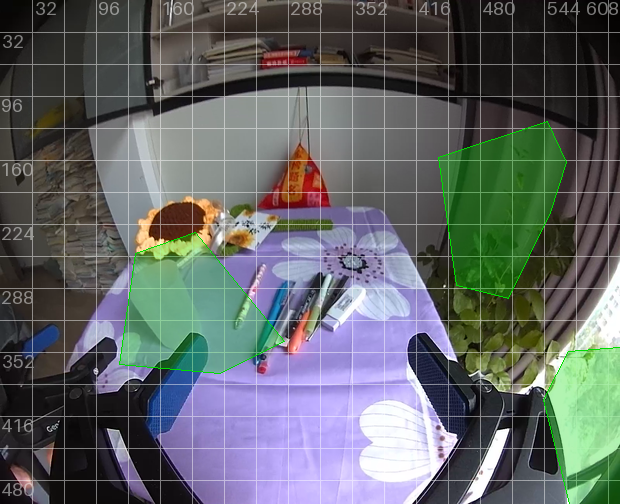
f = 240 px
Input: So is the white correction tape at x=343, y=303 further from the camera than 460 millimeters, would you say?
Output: no
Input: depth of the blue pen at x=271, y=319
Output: approx. 302 millimeters
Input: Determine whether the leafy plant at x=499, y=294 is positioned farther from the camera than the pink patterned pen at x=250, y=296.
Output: yes
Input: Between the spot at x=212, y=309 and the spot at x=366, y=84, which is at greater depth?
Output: the spot at x=366, y=84
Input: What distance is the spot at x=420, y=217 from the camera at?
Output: approx. 810 millimeters
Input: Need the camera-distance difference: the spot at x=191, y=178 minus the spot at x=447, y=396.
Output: approx. 622 millimeters
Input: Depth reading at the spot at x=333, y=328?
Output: approx. 287 millimeters
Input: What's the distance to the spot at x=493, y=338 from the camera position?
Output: approx. 430 millimeters
